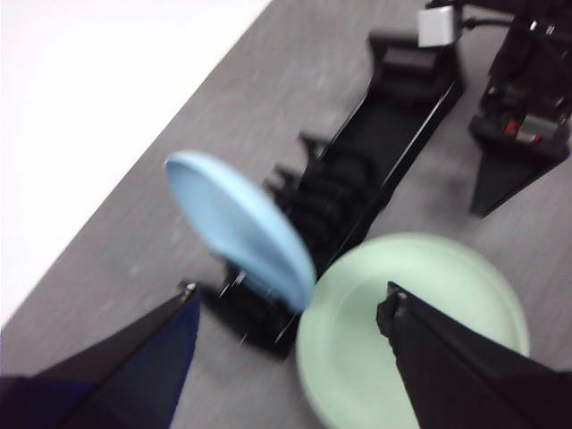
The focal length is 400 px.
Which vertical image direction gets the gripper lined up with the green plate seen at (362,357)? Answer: Down
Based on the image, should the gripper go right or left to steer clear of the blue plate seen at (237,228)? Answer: Right
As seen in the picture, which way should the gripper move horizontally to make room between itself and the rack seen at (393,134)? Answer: Left
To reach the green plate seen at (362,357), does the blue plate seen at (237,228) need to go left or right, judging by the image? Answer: Right
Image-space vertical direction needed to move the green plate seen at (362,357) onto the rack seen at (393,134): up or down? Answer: Up
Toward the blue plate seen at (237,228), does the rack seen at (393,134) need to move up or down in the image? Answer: Down
